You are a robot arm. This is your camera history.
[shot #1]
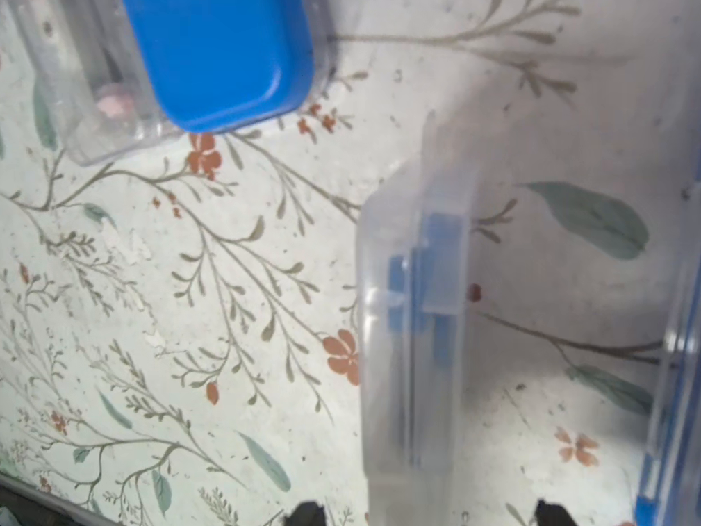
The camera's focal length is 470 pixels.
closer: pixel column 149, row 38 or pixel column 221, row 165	pixel column 149, row 38
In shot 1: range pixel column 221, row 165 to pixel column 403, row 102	68 millimetres
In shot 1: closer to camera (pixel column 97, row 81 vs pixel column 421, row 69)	pixel column 421, row 69
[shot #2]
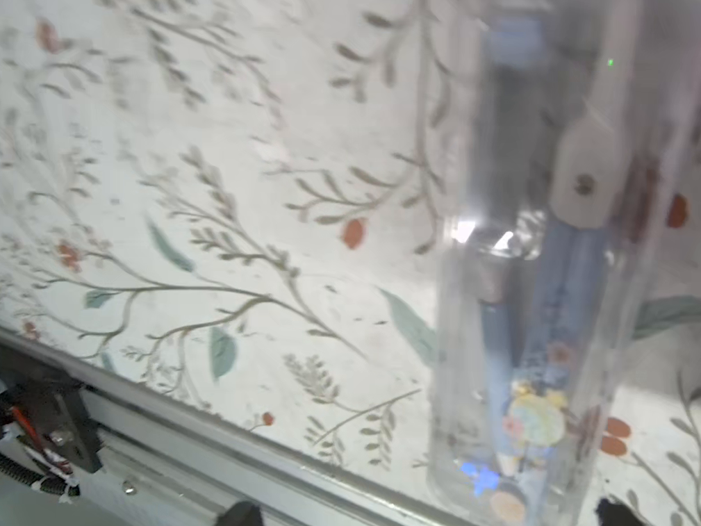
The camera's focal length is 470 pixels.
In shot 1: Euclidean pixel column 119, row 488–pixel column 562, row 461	271 millimetres
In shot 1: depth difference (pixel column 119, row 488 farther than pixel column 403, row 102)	187 millimetres
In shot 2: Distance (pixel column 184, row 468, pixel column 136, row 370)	63 millimetres
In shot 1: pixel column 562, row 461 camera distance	113 millimetres
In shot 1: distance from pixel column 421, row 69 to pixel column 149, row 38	71 millimetres
